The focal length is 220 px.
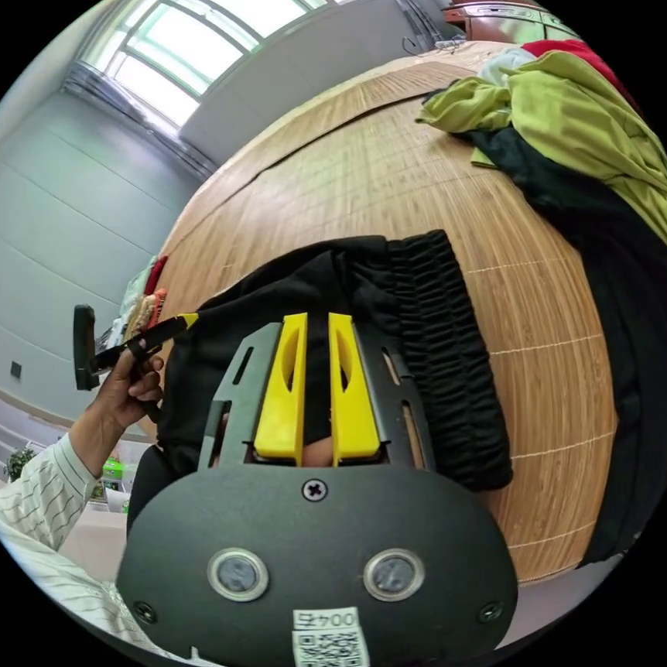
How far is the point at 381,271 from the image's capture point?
0.173 metres

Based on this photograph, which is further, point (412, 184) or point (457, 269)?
point (412, 184)

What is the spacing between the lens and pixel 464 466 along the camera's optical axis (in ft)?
0.324

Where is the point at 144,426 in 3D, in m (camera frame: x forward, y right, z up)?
(0.449, -0.550, -0.280)

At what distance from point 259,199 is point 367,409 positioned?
0.629 meters

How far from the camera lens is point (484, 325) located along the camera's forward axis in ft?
0.510

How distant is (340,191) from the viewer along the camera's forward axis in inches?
12.88

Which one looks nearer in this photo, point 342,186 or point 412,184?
point 412,184

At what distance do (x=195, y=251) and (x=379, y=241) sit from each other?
76.9cm

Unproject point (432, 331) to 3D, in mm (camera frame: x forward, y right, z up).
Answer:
(142, 68, 1)

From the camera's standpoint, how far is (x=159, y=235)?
1.731 meters

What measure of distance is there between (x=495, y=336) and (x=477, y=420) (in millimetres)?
78

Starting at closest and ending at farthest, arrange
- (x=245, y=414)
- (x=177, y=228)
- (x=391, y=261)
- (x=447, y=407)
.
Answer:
(x=245, y=414) < (x=447, y=407) < (x=391, y=261) < (x=177, y=228)

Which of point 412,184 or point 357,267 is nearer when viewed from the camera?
point 357,267

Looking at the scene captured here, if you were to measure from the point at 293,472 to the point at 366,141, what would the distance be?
54.7 centimetres

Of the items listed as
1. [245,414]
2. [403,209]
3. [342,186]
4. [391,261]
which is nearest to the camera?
[245,414]

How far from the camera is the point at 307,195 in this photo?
1.249ft

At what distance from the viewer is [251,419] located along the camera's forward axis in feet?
0.219

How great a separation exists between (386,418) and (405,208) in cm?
26.5

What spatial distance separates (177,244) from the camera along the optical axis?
947 mm

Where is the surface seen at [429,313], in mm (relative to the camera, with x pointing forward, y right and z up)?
(146, 69, 14)

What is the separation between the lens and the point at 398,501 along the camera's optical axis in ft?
0.142

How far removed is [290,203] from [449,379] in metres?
0.443
